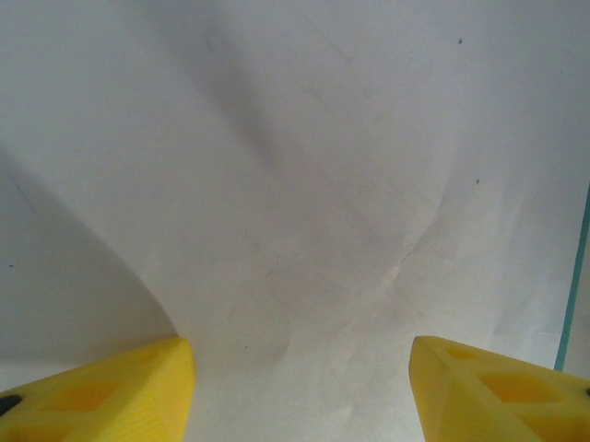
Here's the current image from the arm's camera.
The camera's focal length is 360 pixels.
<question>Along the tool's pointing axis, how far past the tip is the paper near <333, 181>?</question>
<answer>0.021 meters</answer>
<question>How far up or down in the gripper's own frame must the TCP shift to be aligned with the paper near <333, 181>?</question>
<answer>0.040 meters up</answer>
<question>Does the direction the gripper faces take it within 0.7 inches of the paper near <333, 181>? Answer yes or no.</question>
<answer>no</answer>
